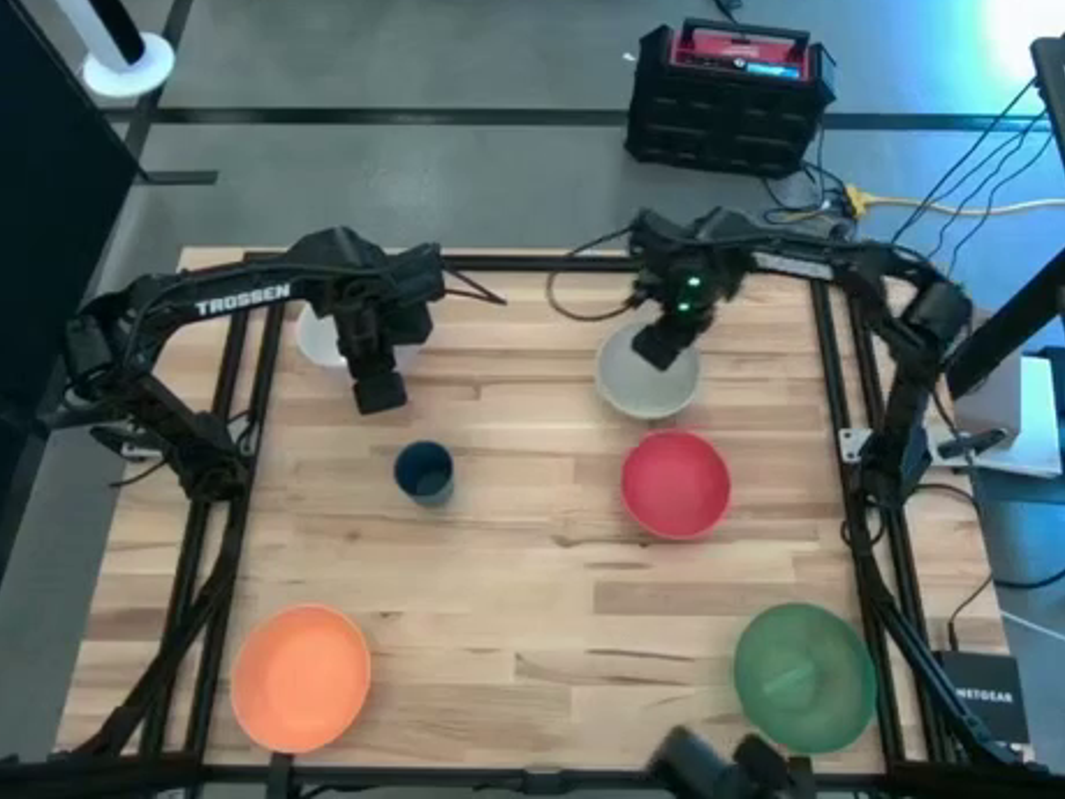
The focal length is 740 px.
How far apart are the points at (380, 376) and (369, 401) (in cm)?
3.5
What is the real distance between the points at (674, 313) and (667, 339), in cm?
3.7
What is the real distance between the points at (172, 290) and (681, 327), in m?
0.62
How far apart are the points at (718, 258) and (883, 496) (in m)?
0.39
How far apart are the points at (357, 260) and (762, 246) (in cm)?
43.6
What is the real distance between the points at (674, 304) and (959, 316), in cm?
35.6
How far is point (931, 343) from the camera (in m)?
0.71
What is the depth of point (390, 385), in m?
0.89
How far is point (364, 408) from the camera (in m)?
0.88
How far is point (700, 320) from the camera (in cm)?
98.7
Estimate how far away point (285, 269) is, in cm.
73.3
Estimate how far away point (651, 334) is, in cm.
98.8
